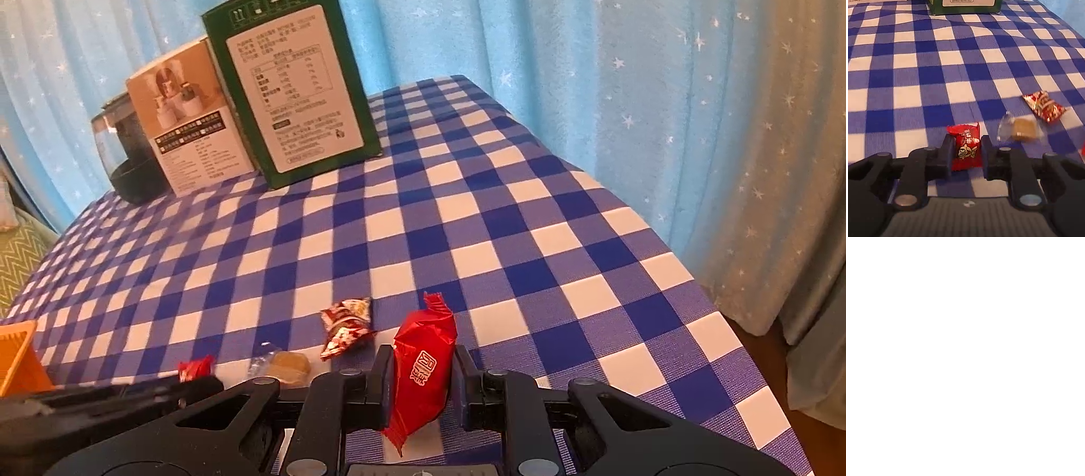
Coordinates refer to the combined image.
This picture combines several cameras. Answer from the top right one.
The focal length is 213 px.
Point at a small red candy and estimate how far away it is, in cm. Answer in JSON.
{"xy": [966, 145], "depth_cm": 14.1}
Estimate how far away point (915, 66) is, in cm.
24.1
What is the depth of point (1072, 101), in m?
0.237
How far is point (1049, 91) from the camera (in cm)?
24.6
